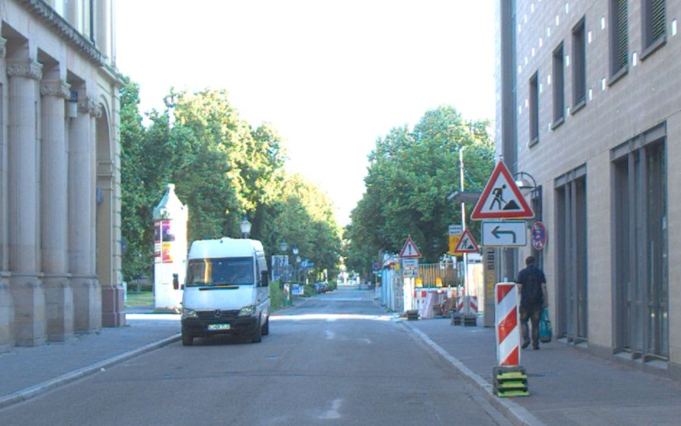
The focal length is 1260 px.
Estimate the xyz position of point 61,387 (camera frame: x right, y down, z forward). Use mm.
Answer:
(-4254, 2531, 18991)

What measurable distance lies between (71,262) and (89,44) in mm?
5374

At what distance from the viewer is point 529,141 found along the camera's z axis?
31229mm

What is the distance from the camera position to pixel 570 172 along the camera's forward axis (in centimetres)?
2565

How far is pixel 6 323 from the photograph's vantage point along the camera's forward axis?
962 inches

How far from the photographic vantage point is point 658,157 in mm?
18984

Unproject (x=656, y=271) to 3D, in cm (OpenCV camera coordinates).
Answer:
(476, 84, 1899)

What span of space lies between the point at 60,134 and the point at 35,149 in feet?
8.82

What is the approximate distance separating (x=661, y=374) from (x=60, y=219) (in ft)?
54.8

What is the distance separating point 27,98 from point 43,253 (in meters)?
4.24

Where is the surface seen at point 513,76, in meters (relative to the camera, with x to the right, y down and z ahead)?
(4.93, -3.71, 36.13)

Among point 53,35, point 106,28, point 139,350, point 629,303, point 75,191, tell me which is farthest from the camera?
point 106,28

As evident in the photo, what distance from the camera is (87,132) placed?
32.9 metres

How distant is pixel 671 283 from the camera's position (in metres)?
17.4

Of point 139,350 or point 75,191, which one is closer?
point 139,350

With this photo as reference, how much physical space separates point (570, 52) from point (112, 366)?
10.7 metres

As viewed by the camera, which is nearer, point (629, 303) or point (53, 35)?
point (629, 303)

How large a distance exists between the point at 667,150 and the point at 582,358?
540 cm

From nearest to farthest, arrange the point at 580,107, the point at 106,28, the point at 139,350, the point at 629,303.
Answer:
1. the point at 629,303
2. the point at 580,107
3. the point at 139,350
4. the point at 106,28

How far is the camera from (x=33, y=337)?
26.7 metres

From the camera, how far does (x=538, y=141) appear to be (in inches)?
1169

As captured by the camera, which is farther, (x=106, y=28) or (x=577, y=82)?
(x=106, y=28)

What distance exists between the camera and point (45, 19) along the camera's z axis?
27.8 meters
